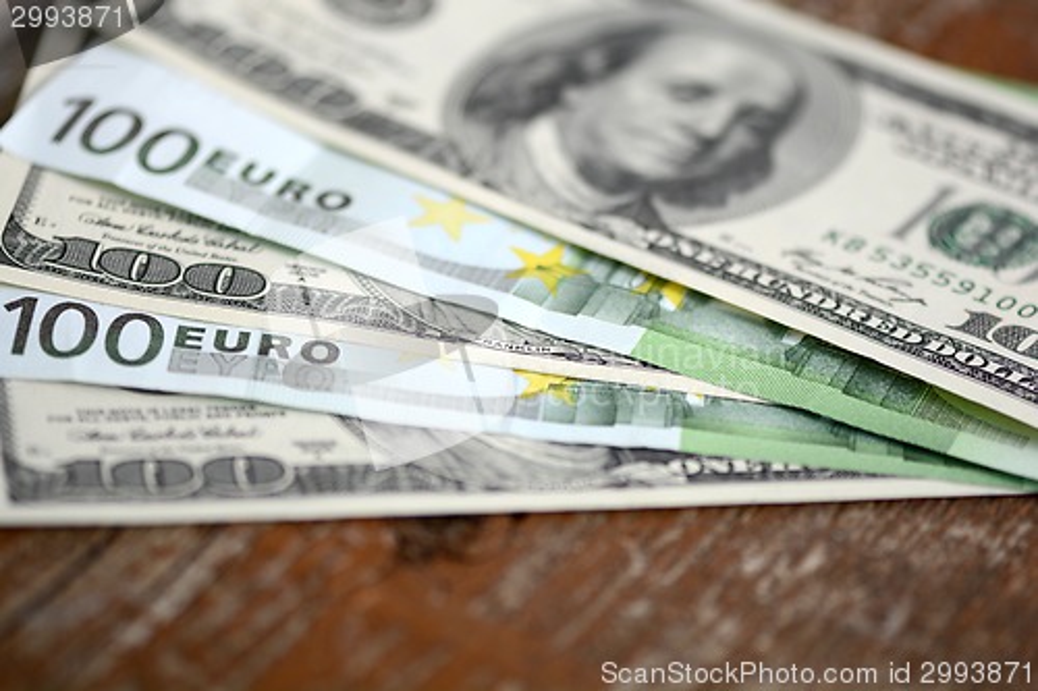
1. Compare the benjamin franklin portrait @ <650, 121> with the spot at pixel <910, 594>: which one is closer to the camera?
The spot at pixel <910, 594>.
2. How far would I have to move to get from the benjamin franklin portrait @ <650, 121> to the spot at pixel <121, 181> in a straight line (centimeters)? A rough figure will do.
~6 cm.
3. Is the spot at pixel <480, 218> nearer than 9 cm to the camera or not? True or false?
False.
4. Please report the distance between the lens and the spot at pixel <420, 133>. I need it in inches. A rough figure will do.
~9 in.
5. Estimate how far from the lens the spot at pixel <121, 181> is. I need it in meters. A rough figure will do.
~0.21 m.
